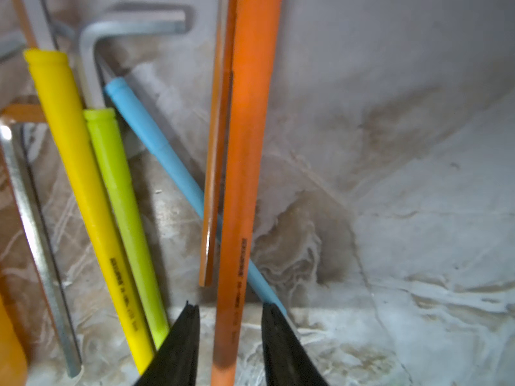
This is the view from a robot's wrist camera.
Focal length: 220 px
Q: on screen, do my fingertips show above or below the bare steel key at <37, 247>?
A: below
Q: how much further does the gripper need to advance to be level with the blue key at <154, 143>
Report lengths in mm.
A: around 8 millimetres
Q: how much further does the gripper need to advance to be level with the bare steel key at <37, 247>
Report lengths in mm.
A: around 6 millimetres
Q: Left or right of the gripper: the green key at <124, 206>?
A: left
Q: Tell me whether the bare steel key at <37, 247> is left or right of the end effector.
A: left
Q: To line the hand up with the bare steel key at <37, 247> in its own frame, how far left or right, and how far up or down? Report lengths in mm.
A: 79 millimetres left, then 30 millimetres up
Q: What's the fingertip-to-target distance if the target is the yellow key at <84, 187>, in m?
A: around 0.075 metres
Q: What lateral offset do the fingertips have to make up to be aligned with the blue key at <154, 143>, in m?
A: 0.026 metres left
